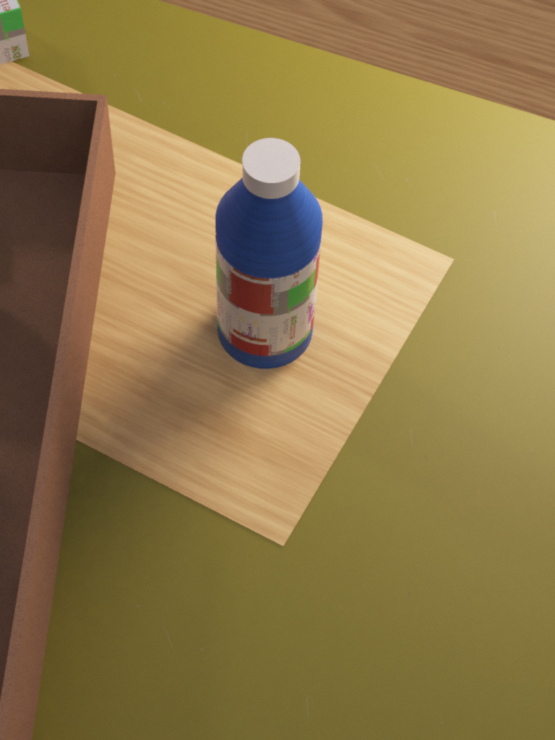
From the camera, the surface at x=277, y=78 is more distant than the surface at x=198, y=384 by 13.1cm.
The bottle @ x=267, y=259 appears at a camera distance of 73.8cm.
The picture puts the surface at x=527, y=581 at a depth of 76.8cm.
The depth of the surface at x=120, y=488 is 79.0cm.
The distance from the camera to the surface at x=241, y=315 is 79.1cm.
